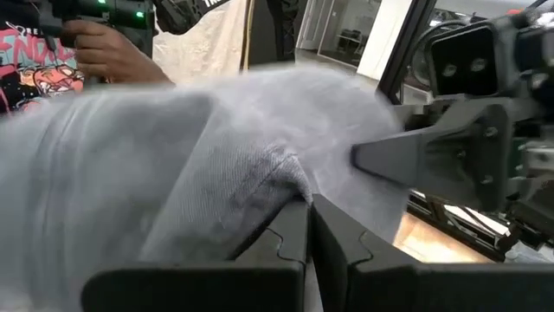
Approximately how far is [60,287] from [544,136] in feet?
0.839

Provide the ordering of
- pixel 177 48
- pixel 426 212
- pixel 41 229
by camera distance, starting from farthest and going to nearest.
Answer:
pixel 177 48 > pixel 426 212 > pixel 41 229

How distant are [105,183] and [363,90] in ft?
0.450

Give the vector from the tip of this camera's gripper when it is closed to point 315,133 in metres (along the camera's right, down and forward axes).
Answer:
(0.007, -0.030, 0.023)

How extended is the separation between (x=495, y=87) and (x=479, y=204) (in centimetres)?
7.6

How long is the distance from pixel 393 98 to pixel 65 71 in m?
0.694

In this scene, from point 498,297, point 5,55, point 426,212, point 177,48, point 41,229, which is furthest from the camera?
point 177,48

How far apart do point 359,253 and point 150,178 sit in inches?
4.05

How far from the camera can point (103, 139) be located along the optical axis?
13.6 cm

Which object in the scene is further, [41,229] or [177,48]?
[177,48]

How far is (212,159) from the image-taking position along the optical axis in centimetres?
11.0

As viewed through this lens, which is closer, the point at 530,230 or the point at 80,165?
the point at 80,165

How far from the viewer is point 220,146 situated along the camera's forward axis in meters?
0.110

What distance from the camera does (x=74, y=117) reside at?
141 mm

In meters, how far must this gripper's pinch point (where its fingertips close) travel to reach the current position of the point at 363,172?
0.048

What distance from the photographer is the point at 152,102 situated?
13.3 cm

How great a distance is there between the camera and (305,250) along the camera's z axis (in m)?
0.067

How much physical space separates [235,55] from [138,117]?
105.59 inches

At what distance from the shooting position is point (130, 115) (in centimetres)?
13.4

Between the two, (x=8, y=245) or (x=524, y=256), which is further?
(x=524, y=256)

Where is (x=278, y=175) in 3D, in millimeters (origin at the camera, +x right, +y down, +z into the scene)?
(0, 7, 104)

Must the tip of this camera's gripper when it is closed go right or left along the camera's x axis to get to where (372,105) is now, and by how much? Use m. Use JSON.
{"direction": "right", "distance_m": 0.039}

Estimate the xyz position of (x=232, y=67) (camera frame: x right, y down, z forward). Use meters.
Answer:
(-0.434, -0.861, 2.652)

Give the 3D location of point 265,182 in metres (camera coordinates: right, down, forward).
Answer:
(-0.005, 0.009, 0.105)

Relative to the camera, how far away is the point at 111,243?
13.2 centimetres

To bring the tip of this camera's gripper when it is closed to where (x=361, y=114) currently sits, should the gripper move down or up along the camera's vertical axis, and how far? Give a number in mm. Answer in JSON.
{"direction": "up", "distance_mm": 41}

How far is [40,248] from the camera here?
0.443ft
